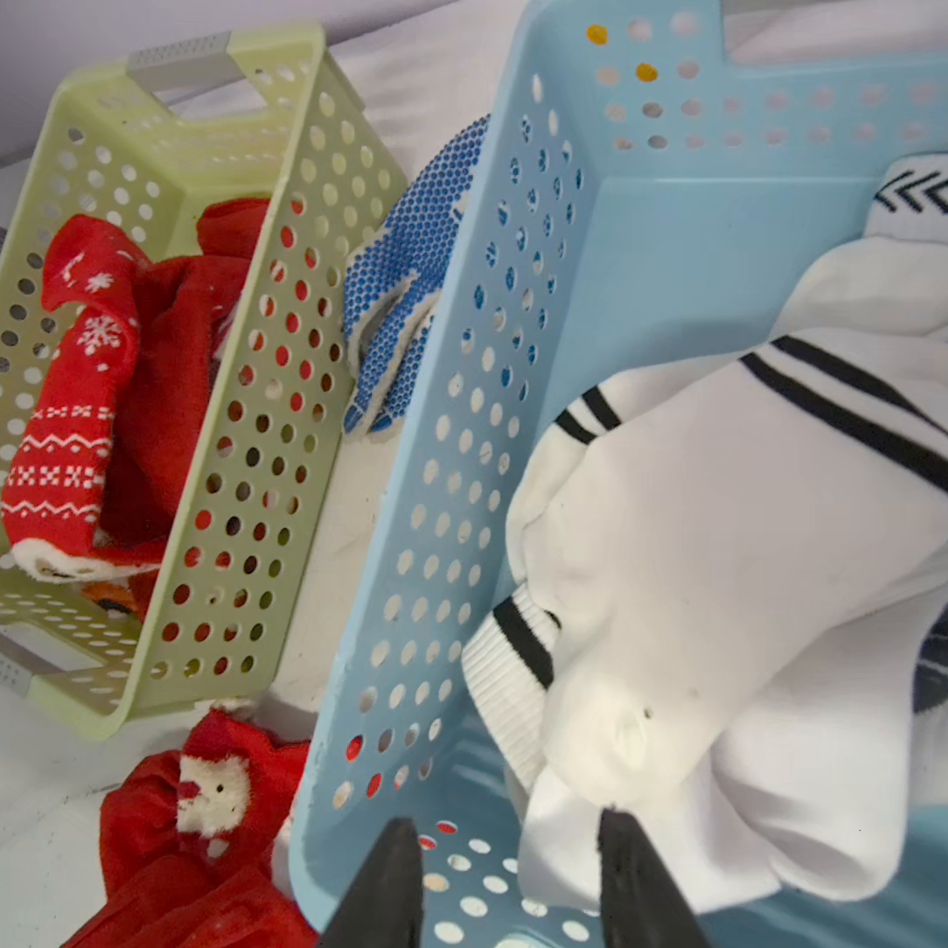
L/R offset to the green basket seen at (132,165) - Left by 23.9 centimetres
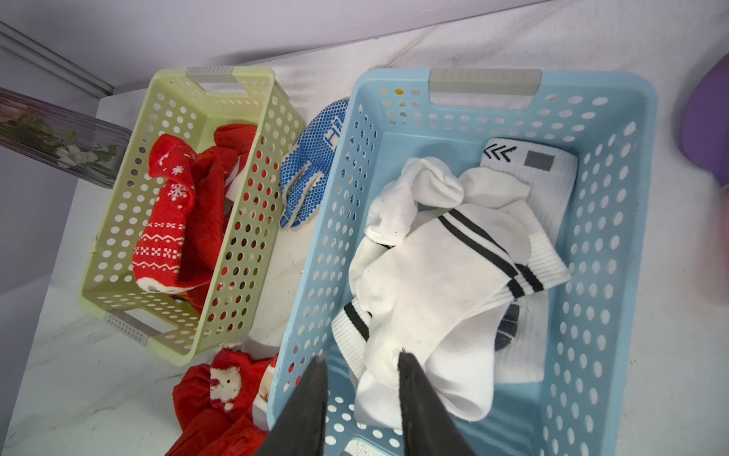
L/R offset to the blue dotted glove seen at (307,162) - Left by 6.9 centimetres
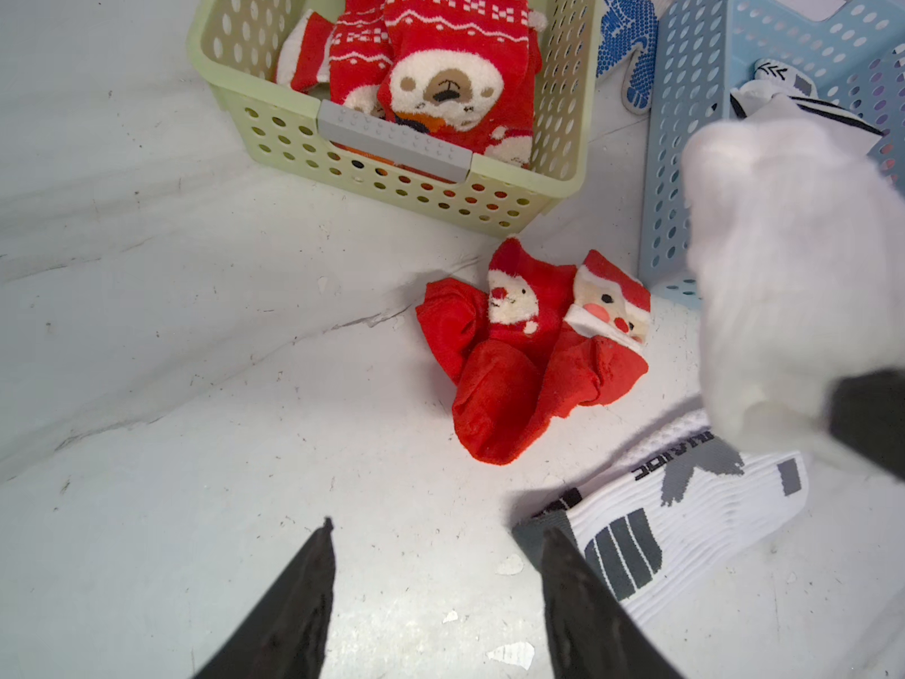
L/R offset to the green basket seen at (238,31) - Left by 11.3 centimetres
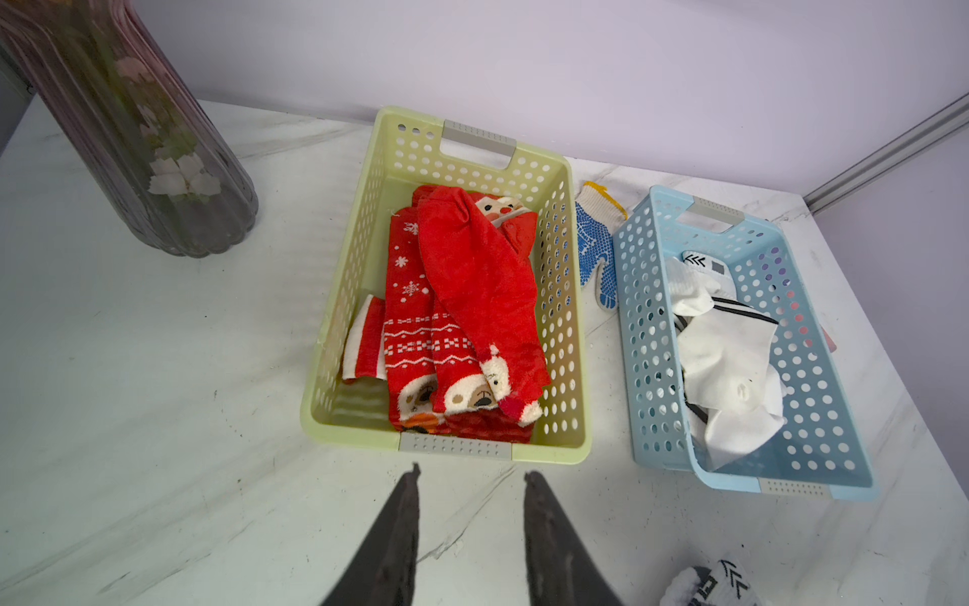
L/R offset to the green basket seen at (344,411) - Left by 11.4 centimetres
